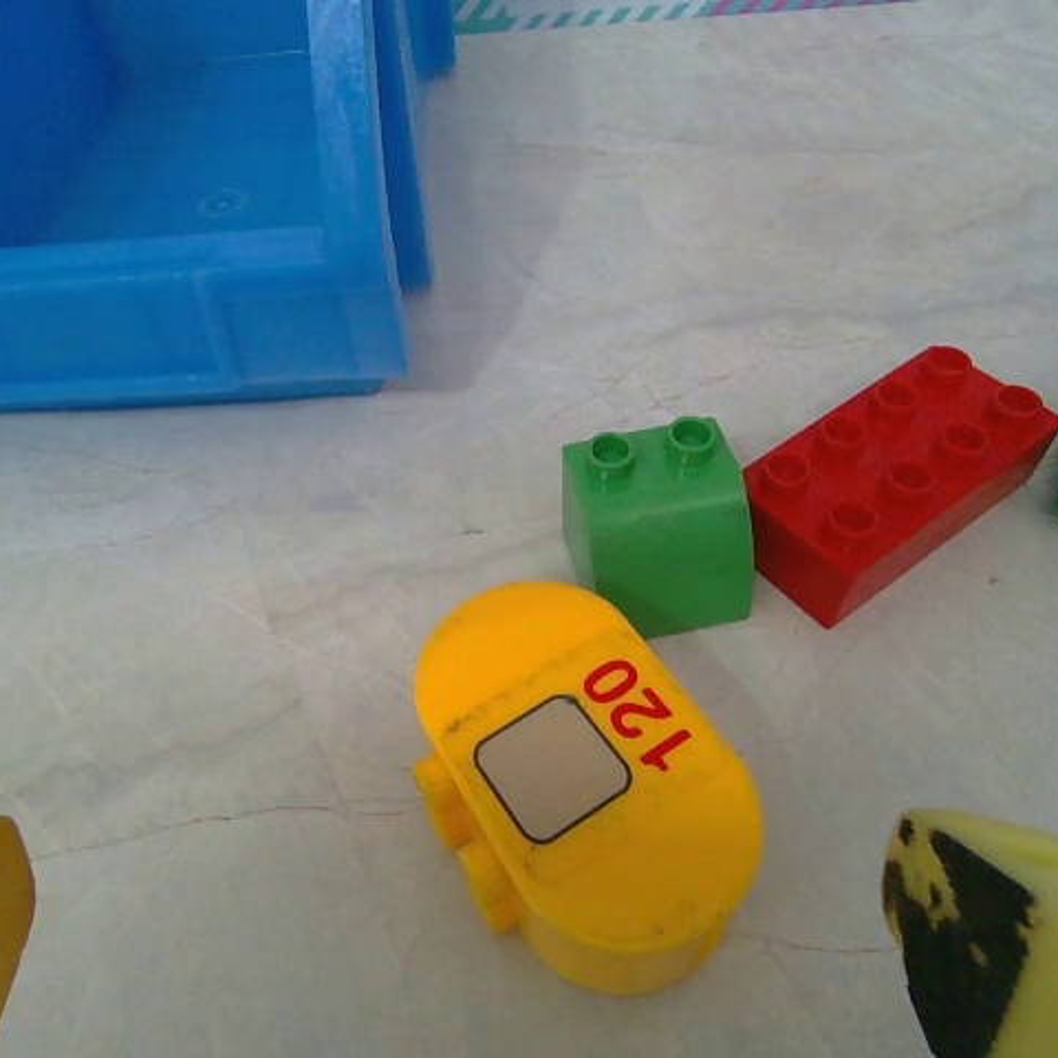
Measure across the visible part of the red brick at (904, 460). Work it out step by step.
True size ≈ 6.4 cm
Edges: (758, 571), (1006, 384)
Apparent size = √((1006 − 758)² + (571 − 384)²) = 311 px
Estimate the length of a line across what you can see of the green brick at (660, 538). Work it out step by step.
True size ≈ 4.1 cm
Edges: (639, 429), (679, 631)
Apparent size = √((679 − 639)² + (631 − 429)²) = 206 px
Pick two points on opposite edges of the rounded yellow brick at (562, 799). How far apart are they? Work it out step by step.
True size ≈ 4.3 cm
Edges: (470, 877), (686, 696)
Apparent size = √((686 − 470)² + (877 − 696)²) = 282 px
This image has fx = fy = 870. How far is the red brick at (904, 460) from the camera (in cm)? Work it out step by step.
Distance from the camera = focal length × true size / apparent size = 870 × 6.4 / 311 = 17.9 cm
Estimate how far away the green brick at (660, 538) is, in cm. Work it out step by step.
Distance from the camera = focal length × true size / apparent size = 870 × 4.1 / 206 = 17.3 cm
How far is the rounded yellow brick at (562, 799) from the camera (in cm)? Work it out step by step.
Distance from the camera = focal length × true size / apparent size = 870 × 4.3 / 282 = 13.3 cm
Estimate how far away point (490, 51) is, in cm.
34.8
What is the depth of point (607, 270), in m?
0.253
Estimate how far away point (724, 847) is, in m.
0.121
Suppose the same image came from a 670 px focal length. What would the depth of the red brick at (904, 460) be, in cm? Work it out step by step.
Distance from the camera = focal length × true size / apparent size = 670 × 6.4 / 311 = 13.8 cm
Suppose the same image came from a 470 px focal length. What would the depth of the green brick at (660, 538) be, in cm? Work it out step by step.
Distance from the camera = focal length × true size / apparent size = 470 × 4.1 / 206 = 9.4 cm
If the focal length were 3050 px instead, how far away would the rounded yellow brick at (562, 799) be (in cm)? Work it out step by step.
Distance from the camera = focal length × true size / apparent size = 3050 × 4.3 / 282 = 46.5 cm
